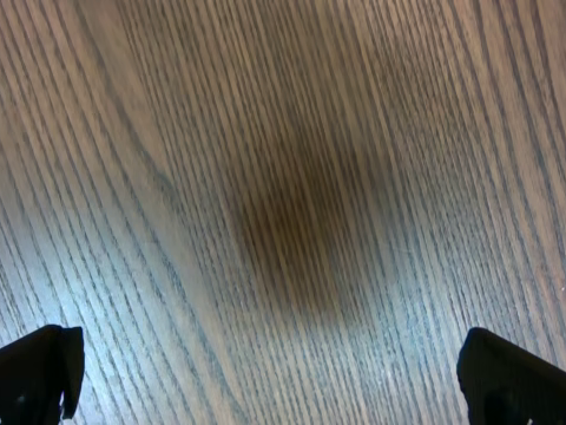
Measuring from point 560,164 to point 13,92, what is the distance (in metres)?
0.222

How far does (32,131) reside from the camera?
0.151 m

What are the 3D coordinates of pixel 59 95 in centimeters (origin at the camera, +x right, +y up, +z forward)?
(-9.2, 4.8, 15.0)

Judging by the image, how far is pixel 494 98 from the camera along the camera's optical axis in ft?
0.505

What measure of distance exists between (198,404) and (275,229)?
83 millimetres

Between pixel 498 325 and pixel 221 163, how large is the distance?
0.131 m

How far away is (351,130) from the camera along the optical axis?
0.504 feet

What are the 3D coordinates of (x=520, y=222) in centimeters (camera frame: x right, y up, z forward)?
(9.4, -0.4, 15.8)

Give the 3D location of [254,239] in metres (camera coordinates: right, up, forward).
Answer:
(-0.012, -0.011, 0.156)

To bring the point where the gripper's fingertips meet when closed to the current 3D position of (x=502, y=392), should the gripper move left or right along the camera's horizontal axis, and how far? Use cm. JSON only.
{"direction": "right", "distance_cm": 5.2}

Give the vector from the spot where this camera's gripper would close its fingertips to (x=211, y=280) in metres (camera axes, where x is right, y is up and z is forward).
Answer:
(-0.022, 0.006, 0.063)

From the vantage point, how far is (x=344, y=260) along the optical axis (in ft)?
0.517

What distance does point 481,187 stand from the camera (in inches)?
6.16

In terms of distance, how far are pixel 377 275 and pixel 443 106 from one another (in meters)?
0.071

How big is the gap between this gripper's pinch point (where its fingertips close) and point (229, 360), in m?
0.073

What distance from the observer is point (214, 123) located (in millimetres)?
152

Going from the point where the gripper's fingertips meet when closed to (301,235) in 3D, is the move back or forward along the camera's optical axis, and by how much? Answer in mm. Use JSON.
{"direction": "forward", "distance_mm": 62}

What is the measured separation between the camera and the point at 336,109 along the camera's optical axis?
0.153 meters

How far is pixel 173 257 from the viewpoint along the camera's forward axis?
0.513 ft

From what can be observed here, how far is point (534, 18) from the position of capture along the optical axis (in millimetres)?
152

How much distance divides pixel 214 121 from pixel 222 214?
0.123ft

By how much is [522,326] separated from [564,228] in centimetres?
4.2
